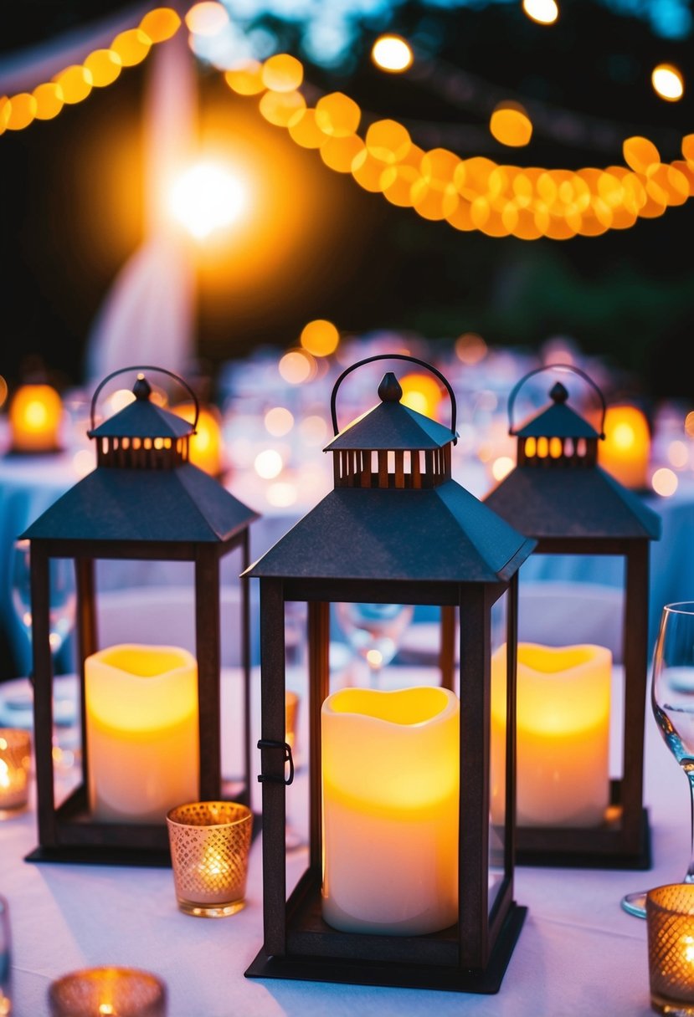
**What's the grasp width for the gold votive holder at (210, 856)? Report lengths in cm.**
Around 4.4 centimeters

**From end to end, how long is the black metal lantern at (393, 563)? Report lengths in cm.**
Around 34.2 centimeters

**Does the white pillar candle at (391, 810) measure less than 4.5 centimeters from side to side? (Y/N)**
N

